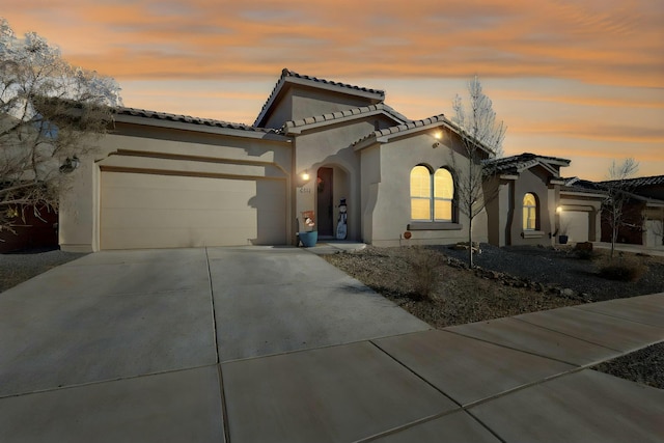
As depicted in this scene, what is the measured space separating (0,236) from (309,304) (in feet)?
33.7

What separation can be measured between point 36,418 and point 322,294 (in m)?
4.05

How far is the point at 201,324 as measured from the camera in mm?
4344

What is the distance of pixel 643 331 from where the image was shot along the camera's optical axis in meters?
4.63

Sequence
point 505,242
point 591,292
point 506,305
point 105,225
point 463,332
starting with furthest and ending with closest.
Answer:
1. point 505,242
2. point 105,225
3. point 591,292
4. point 506,305
5. point 463,332

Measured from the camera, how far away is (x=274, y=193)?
37.2 feet

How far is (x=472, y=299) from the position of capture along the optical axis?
600cm

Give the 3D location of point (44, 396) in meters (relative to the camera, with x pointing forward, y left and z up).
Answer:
(2.73, 2.66, -1.62)

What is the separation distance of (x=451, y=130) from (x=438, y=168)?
5.24ft

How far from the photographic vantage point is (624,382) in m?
3.14

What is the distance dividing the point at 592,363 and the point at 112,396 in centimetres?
519

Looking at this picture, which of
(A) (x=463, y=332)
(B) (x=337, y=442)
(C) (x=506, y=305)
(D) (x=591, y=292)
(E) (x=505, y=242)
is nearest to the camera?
(B) (x=337, y=442)

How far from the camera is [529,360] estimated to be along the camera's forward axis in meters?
3.56

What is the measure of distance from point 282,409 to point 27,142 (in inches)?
347

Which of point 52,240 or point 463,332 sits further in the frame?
point 52,240

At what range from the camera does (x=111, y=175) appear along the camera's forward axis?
9352 mm

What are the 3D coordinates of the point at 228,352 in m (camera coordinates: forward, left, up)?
(3.65, 1.27, -1.61)

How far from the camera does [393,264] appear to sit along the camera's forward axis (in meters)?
8.30

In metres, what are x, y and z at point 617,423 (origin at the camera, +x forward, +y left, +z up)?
(2.50, -2.42, -1.71)

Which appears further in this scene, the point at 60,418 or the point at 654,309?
the point at 654,309

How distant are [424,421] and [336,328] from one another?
2.08 m

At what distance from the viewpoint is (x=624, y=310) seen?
5.76 m

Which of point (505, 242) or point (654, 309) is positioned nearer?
point (654, 309)
